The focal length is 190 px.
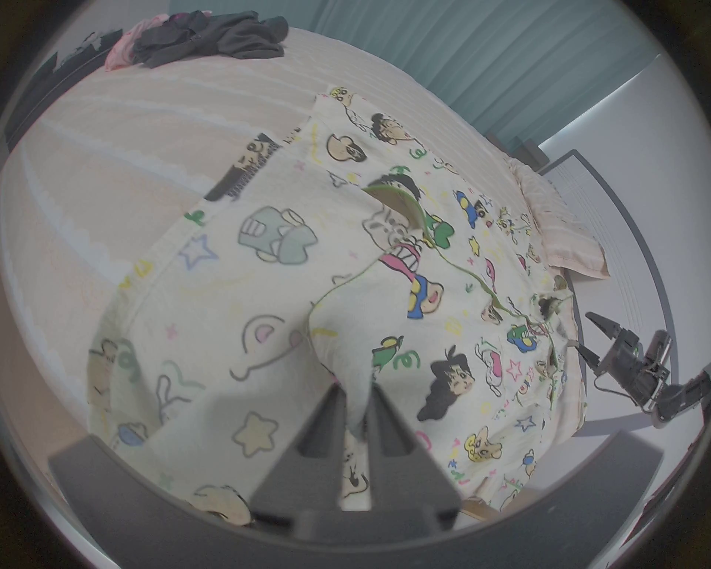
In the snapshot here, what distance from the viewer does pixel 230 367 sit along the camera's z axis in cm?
7.4

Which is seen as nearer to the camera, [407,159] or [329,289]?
[329,289]

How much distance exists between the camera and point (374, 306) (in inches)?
4.16

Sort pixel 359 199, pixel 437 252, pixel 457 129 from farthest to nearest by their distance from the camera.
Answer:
pixel 457 129, pixel 437 252, pixel 359 199

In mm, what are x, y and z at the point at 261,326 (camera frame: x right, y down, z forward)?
(-46, 20, 86)

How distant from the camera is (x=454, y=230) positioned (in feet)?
0.586

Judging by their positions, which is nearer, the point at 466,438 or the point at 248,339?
the point at 248,339

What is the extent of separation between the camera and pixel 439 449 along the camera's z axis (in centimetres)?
10.3

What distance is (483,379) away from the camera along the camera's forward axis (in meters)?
0.137

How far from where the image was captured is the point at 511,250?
0.247 m

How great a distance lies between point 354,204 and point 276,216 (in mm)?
53

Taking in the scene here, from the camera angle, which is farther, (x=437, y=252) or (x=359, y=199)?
(x=437, y=252)

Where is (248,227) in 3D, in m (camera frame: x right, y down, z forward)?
(-0.061, -0.033, 0.098)

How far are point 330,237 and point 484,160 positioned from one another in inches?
26.53

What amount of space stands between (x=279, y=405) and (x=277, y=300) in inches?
2.02

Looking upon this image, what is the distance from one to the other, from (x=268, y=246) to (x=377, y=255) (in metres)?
0.069

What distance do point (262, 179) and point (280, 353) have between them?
0.111 m

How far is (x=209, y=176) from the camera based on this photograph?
100 mm

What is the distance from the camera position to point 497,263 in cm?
22.1

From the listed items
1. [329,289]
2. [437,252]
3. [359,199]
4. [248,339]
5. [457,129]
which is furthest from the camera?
[457,129]

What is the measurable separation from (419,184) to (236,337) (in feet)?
0.713

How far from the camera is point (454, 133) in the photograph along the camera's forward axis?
42.2 centimetres

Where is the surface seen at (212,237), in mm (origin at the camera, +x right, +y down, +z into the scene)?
(-78, -26, 88)
